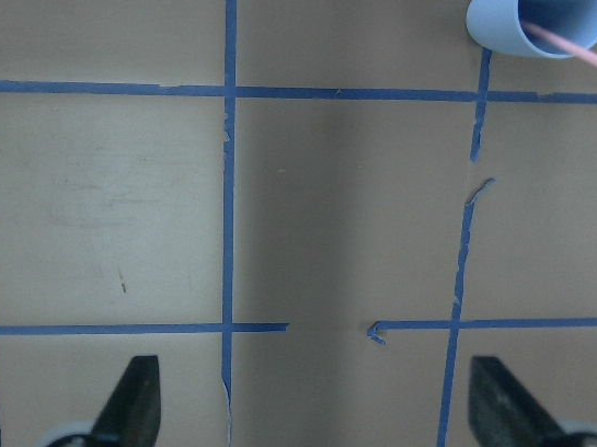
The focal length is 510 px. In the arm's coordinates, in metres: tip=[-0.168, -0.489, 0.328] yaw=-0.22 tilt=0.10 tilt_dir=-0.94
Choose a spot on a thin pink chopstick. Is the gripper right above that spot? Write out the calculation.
Thin pink chopstick: pixel (578, 52)
Spot straight below the gripper: (259, 183)
Offset right in the picture ≈ 0.237 m
Offset up in the picture ≈ 0.111 m
Picture right, in the arm's axes = (cos(yaw), sin(yaw)) = (cos(-0.22), sin(-0.22)) = (0.976, -0.218)
Picture up, in the arm's axes = (-sin(yaw), cos(yaw)) = (0.218, 0.976)
Move = offset right × picture right + offset up × picture up = 0.237 × (0.976, -0.218) + 0.111 × (0.218, 0.976) = (0.256, 0.057) m
New position = tip + move = (-0.168, -0.489) + (0.256, 0.057) = (0.088, -0.432) m
Length of the move = √(0.256² + 0.057²) = 0.262 m
Lined up (within 0.02 m)? 0.262 ≥ 0.02, so no
